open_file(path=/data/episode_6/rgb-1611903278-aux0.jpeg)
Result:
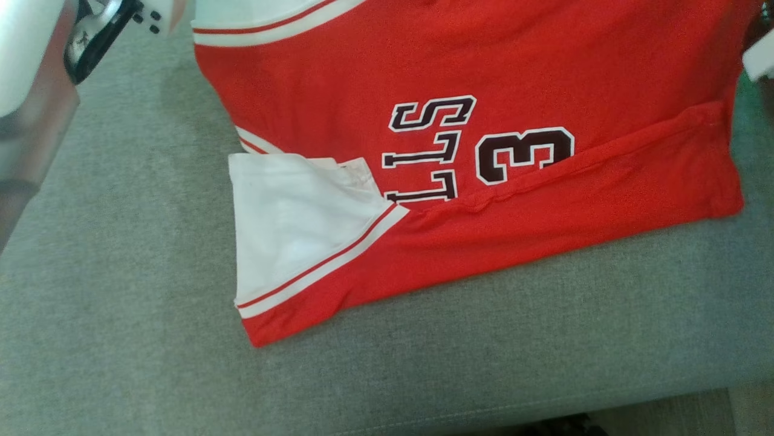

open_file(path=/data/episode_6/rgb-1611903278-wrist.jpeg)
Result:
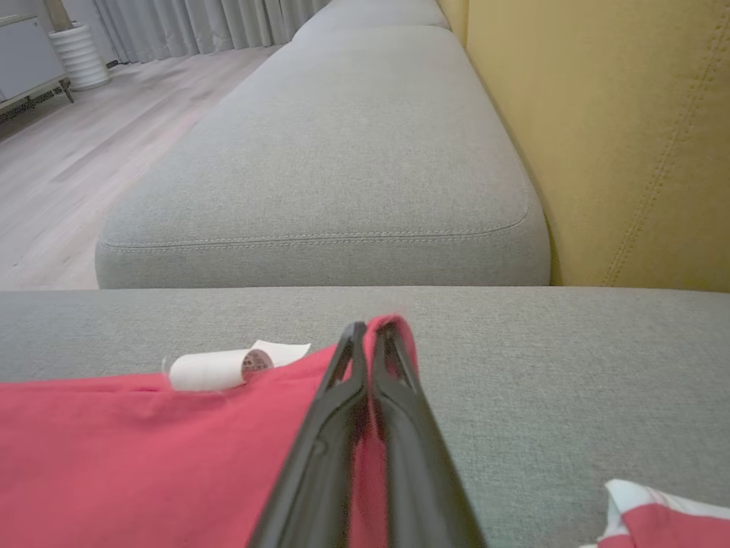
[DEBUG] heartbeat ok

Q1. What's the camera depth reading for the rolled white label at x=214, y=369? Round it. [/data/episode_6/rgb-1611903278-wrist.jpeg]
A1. about 7in

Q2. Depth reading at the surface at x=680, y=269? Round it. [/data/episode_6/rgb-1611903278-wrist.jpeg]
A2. about 12in

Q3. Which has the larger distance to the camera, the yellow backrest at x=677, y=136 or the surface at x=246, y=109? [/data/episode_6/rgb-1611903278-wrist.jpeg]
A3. the surface at x=246, y=109

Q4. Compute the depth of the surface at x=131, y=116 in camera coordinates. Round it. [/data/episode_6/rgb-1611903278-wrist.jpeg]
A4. about 79in

